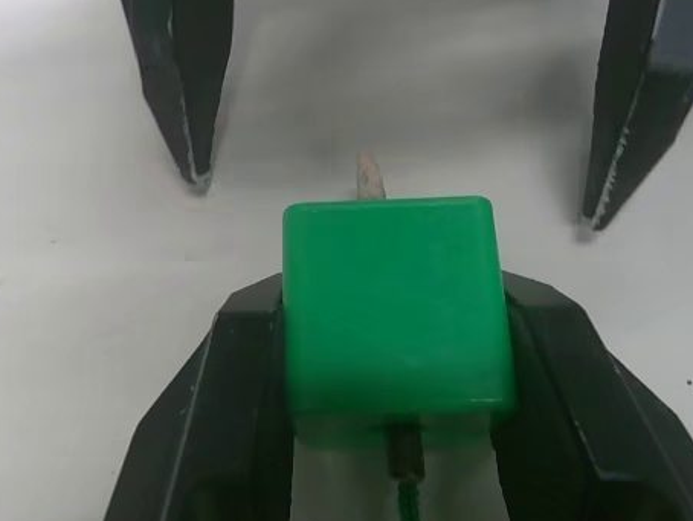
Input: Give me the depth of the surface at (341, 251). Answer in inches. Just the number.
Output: 3.1
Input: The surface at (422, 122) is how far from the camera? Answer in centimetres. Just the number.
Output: 11.9
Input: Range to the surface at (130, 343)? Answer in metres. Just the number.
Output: 0.101
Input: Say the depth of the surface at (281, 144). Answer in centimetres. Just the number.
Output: 11.8
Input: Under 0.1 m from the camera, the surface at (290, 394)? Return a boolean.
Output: true
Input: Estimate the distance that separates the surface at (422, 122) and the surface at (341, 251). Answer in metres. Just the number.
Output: 0.051
